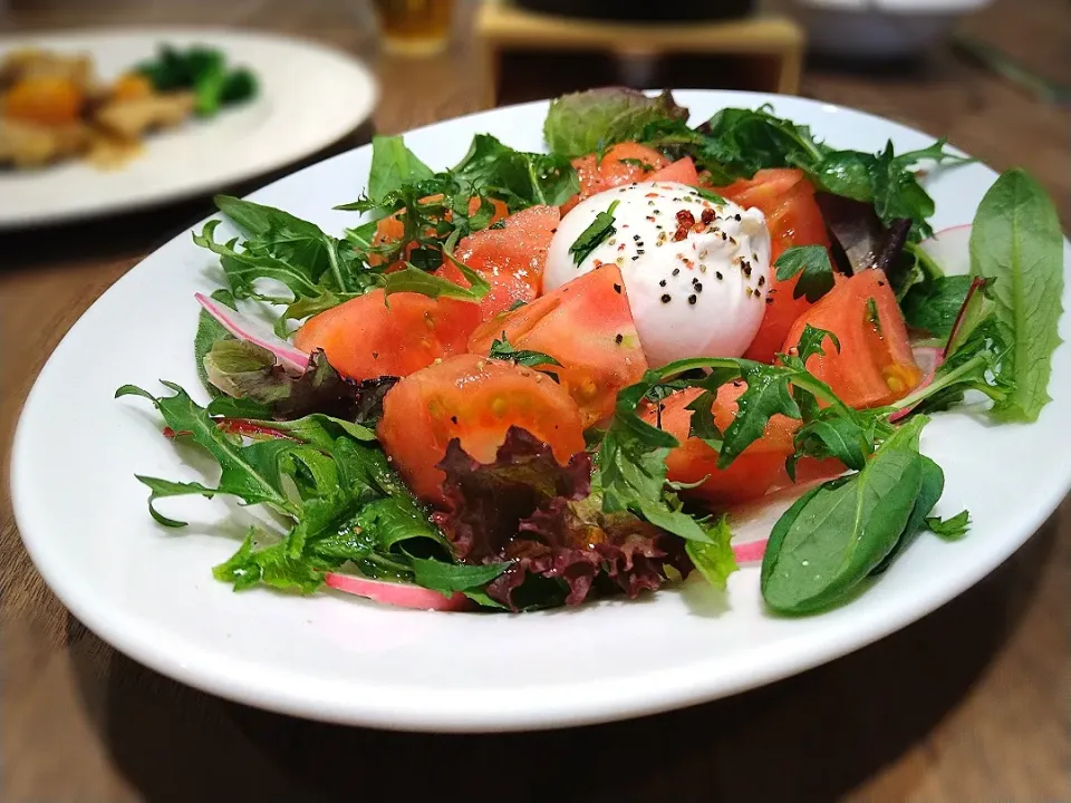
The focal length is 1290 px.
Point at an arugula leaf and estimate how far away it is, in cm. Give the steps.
Location: (304, 493)
Endpoints: (116, 393), (464, 573)
Span in pixels = √((464 - 116)² + (573 - 393)²) = 392 px
Actual span ≈ 9.9 cm
Depth = focal length × actual span / span in pixels = 1290 × 9.9 / 392 = 32.6 cm
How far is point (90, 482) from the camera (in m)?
0.308
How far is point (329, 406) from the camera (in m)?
0.359
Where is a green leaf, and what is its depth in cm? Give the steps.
Location: (1022, 283)
Endpoints: (1013, 170), (1031, 419)
Span in pixels = √((1031 - 1013)² + (419 - 170)²) = 250 px
Actual span ≈ 7.2 cm
Depth = focal length × actual span / span in pixels = 1290 × 7.2 / 250 = 37.2 cm
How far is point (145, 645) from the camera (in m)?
0.267
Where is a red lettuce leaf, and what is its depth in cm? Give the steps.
Location: (548, 528)
Endpoints: (445, 481), (684, 574)
Span in pixels = √((684 - 445)² + (574 - 481)²) = 256 px
Actual span ≈ 6.2 cm
Depth = focal length × actual span / span in pixels = 1290 × 6.2 / 256 = 31.2 cm
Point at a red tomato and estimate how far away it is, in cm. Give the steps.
Location: (472, 417)
Endpoints: (378, 431), (572, 402)
Span in pixels = √((572 - 378)² + (431 - 402)²) = 196 px
Actual span ≈ 5.0 cm
Depth = focal length × actual span / span in pixels = 1290 × 5.0 / 196 = 32.9 cm
